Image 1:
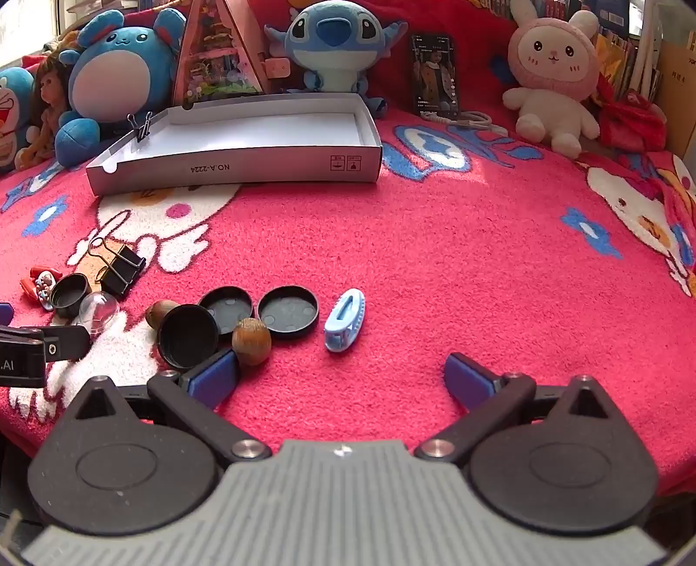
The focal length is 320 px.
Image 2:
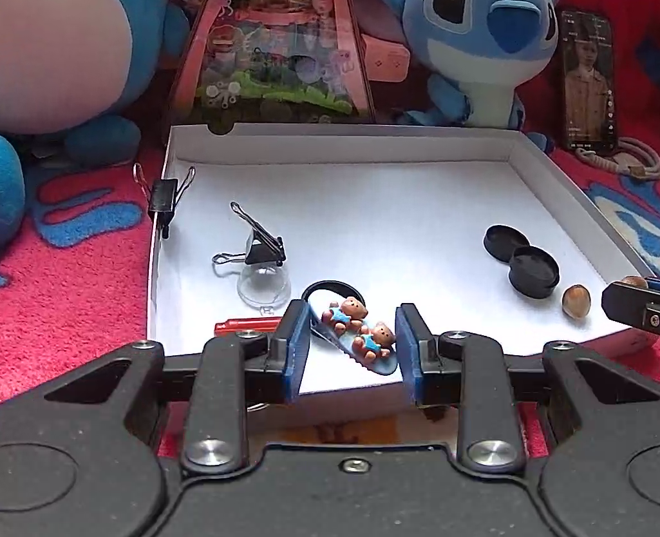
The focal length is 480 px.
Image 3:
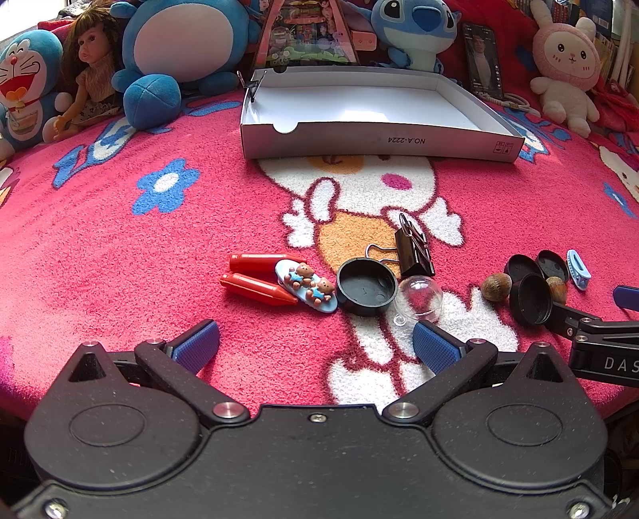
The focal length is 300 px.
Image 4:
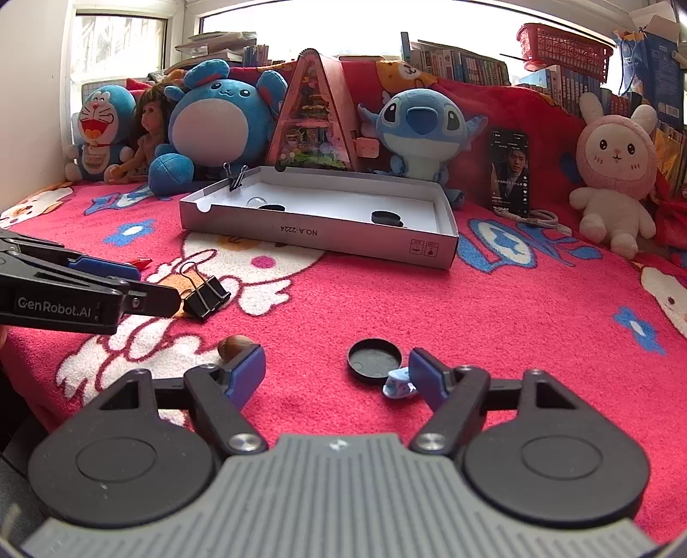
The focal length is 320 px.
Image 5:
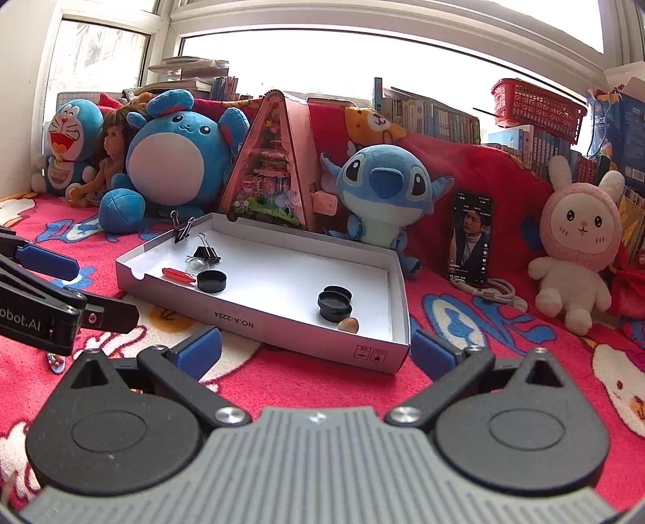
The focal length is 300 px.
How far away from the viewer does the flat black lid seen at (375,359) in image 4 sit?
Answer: 0.189 m
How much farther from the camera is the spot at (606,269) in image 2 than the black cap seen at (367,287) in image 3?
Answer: 0.146 m
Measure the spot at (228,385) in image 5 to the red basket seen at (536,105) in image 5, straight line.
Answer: 0.682 m
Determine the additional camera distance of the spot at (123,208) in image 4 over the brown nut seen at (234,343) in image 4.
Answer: 0.239 m
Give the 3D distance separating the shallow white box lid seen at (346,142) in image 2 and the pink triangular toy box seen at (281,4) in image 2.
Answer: 0.120 m
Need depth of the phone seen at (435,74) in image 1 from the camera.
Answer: 0.452 m
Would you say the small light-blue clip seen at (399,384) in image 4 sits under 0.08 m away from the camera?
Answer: no
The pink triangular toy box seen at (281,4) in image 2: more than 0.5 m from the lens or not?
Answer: no
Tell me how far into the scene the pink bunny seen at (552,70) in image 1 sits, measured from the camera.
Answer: 0.355 m
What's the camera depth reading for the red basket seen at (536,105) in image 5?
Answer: 0.427 m
